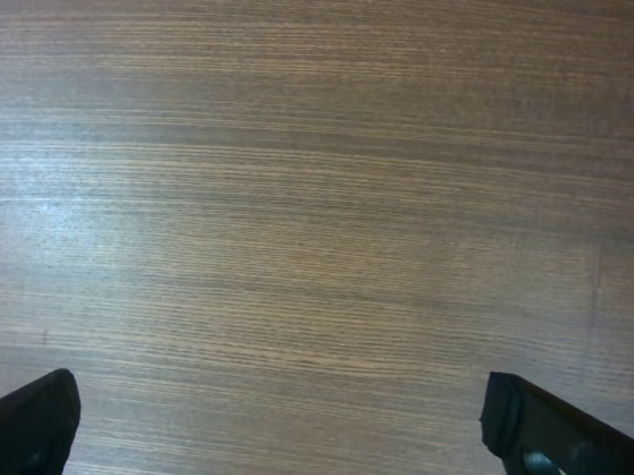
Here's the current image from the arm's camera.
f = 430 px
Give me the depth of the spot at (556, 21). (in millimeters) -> 307
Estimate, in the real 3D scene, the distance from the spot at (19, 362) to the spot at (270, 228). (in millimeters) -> 208
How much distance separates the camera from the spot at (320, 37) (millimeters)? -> 306
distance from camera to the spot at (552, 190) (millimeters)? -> 301
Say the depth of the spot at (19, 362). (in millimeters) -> 296
